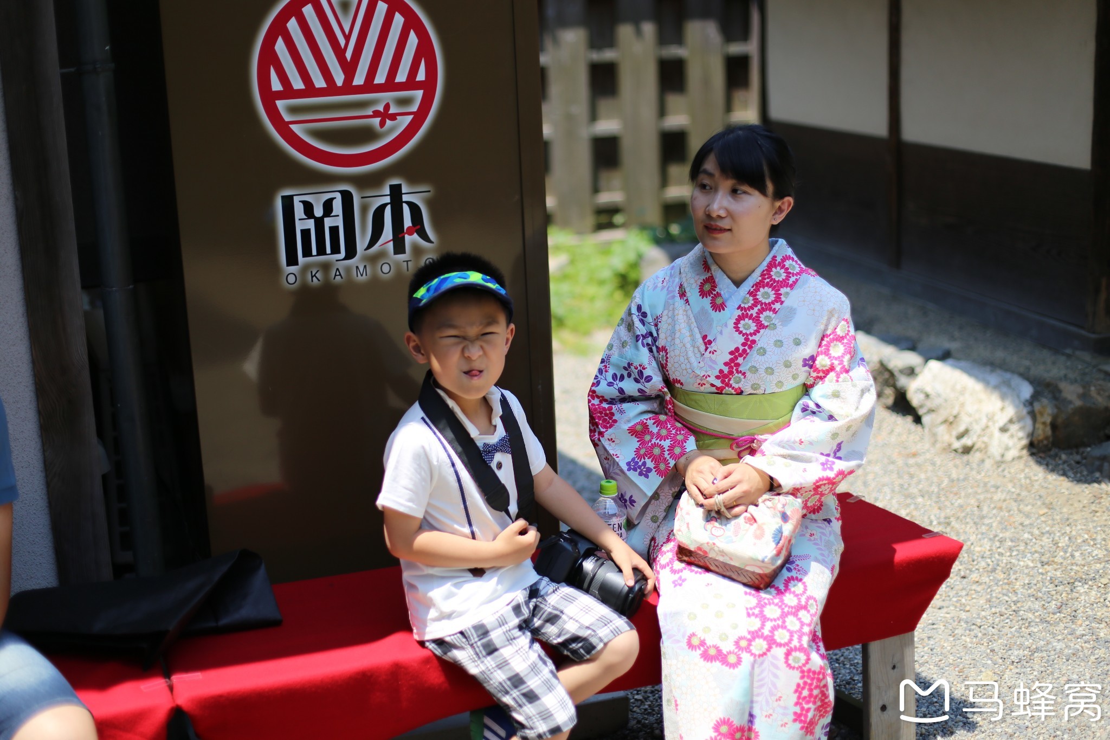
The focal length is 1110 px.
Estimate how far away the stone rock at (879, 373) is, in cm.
568.0
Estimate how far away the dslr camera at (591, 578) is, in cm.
272.9
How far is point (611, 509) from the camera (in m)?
2.943
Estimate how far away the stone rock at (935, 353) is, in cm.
550.0
